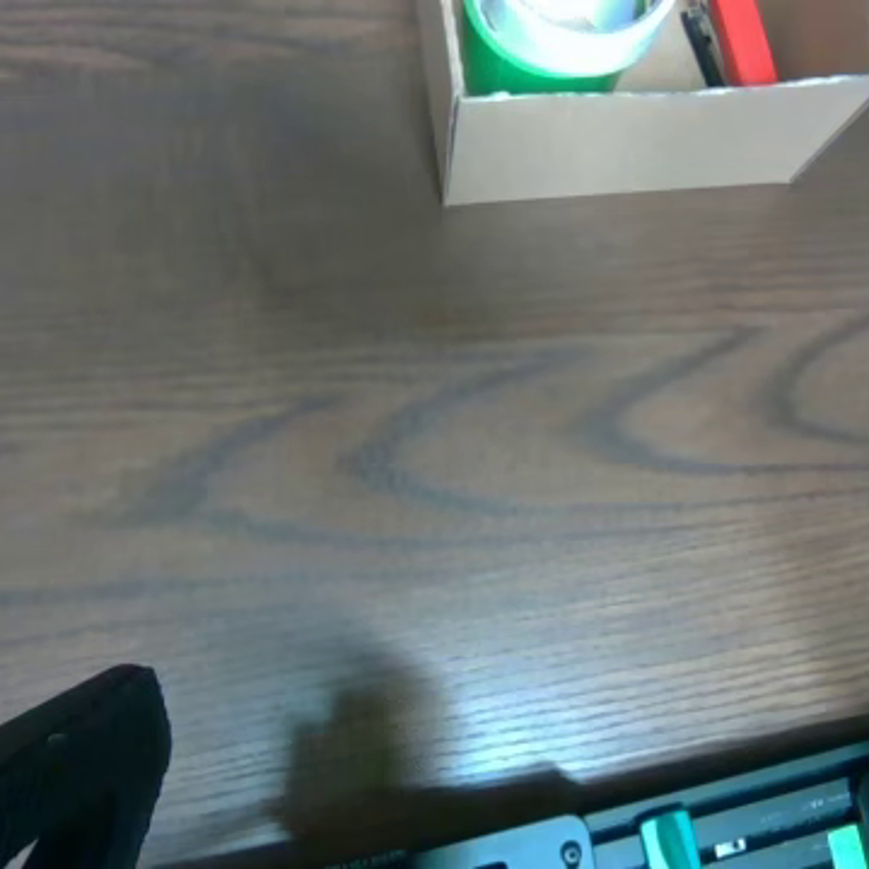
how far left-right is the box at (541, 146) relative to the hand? 0.8 centimetres to the right
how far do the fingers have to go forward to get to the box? Roughly 29.4 centimetres
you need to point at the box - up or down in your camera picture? Up
